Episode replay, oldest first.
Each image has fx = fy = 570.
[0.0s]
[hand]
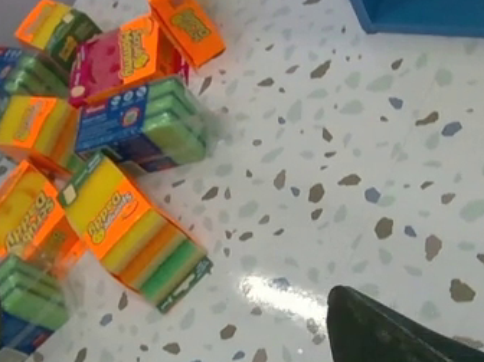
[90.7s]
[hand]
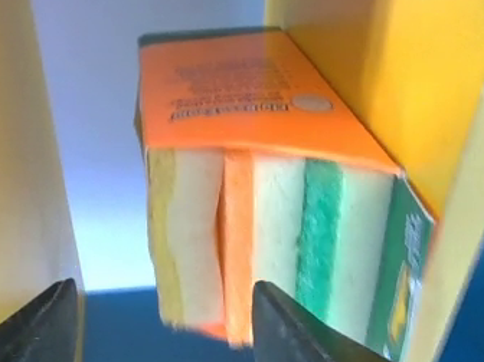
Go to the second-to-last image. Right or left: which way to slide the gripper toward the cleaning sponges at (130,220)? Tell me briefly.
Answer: Looks like left.
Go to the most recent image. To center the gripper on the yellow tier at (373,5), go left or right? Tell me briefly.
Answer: Right, judging by the image.
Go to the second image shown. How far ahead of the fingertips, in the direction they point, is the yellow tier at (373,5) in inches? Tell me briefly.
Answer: Approx. 2.6 in.
